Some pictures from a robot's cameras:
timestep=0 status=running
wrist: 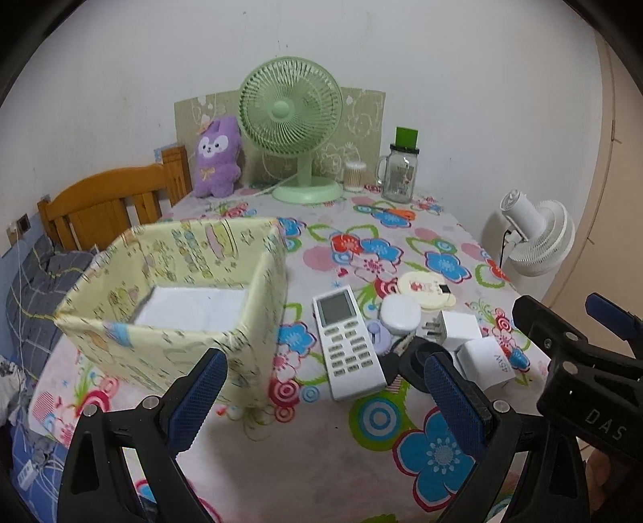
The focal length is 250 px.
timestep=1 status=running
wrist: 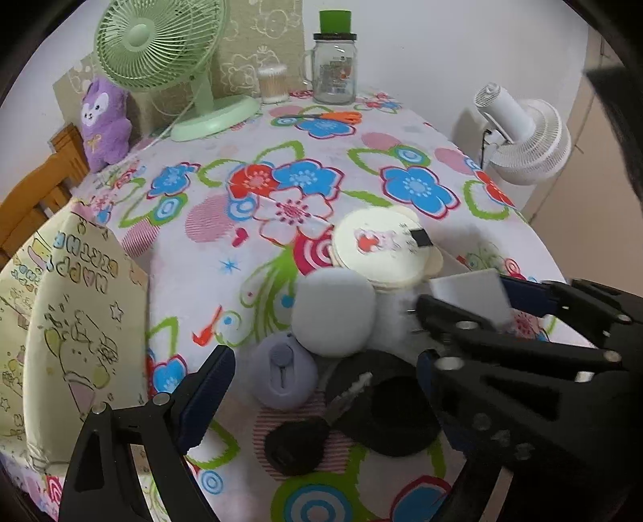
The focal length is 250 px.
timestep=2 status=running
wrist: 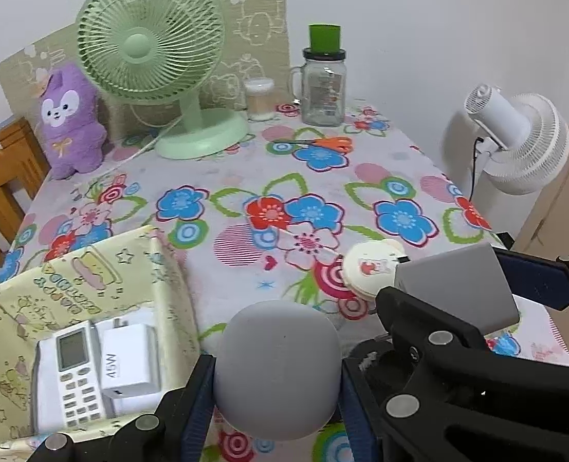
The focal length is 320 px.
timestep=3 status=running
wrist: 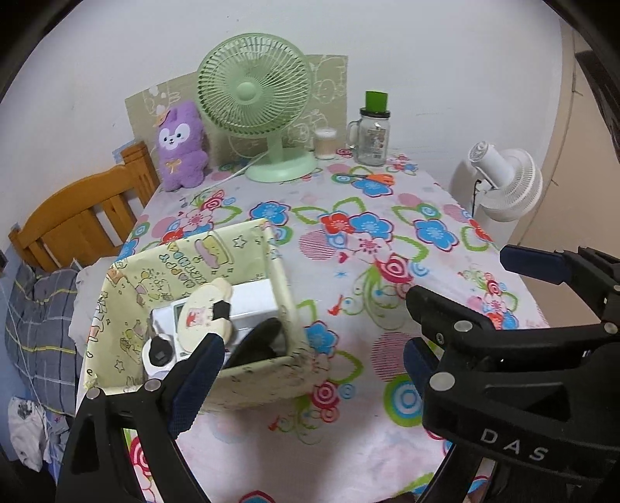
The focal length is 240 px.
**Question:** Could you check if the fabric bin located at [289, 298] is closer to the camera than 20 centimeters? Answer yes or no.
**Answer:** Yes.

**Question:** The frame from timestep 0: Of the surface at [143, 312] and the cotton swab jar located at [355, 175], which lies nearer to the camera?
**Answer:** The surface at [143, 312].

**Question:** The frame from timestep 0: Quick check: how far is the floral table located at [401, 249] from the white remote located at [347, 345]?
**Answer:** 23.1 centimeters.

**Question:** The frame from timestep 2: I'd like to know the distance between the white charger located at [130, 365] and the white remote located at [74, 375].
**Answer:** 6.4 centimeters.

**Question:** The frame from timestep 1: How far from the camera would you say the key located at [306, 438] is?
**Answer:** 11.1 centimeters.

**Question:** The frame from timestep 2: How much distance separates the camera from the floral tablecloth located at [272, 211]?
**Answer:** 38.3 centimeters.

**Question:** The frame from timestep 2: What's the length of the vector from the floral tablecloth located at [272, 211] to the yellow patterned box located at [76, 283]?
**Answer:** 23.4 centimeters.

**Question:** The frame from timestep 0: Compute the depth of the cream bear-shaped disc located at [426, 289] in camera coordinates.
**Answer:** 29.6 centimeters.

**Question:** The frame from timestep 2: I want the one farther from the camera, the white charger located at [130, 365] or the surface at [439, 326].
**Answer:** The white charger located at [130, 365].

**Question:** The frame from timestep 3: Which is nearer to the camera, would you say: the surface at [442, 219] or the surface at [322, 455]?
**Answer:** The surface at [322, 455].

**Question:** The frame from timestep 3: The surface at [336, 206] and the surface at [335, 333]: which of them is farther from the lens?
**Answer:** The surface at [336, 206].

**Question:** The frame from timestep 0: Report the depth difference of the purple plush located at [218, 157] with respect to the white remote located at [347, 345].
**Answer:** 30.5 centimeters.

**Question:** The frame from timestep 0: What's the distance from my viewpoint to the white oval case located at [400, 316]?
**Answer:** 25.0 centimeters.

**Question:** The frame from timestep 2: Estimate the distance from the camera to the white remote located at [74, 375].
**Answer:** 20.6 centimeters.

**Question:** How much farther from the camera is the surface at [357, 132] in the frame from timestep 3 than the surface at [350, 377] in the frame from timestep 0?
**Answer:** 30.1 centimeters.

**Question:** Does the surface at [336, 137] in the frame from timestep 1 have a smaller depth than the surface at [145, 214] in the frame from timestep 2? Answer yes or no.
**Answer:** Yes.

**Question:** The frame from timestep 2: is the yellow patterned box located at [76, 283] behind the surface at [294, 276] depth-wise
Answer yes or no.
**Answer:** No.

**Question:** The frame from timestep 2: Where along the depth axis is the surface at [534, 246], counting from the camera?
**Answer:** 106.4 centimeters.

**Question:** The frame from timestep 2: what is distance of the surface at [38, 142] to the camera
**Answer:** 51.9 centimeters.

